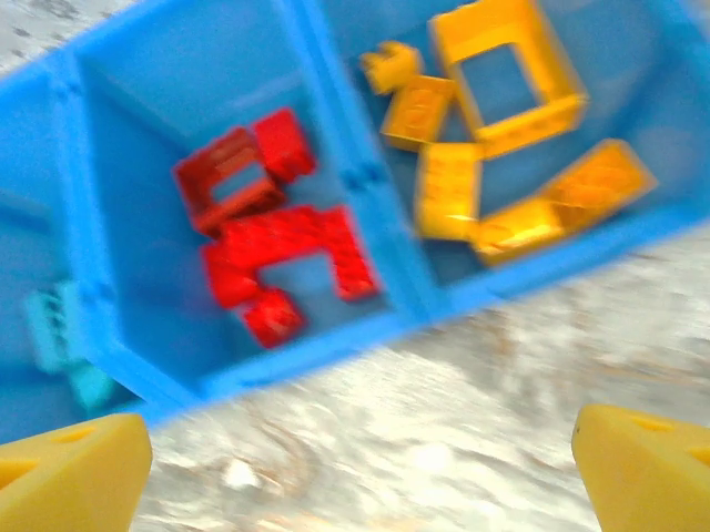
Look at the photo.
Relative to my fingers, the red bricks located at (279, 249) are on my left.
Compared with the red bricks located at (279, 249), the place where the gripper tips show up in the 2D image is lower.
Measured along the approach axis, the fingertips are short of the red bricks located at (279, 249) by 0.204 metres.
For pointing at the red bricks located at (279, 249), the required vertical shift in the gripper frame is down.
